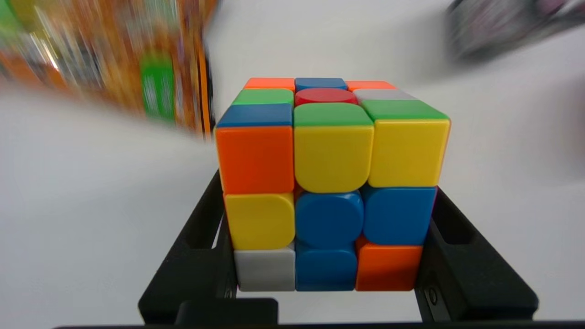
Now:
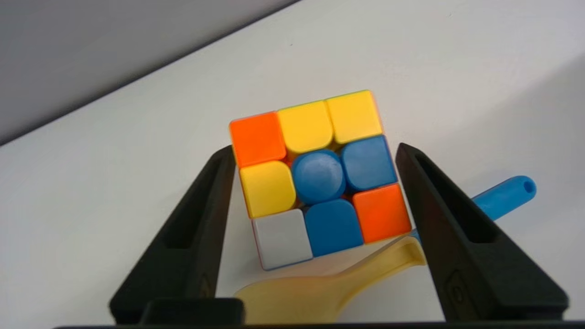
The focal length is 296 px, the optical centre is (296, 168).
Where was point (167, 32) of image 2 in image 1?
out of view
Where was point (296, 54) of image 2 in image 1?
out of view
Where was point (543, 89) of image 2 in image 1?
out of view
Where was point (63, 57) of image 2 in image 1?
out of view
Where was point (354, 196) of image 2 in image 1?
moved
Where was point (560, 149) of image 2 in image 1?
out of view
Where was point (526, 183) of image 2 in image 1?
out of view
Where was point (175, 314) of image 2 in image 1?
on the gripper
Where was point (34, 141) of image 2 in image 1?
out of view
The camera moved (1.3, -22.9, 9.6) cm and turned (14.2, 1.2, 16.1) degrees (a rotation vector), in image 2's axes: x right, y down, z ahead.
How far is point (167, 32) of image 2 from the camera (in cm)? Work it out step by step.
Match in image 1: out of view, so can't triangulate
Depth by eye ≈ 16.4 cm
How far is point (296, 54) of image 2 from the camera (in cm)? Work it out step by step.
Match in image 1: out of view, so can't triangulate
Depth by eye ≈ 18.6 cm
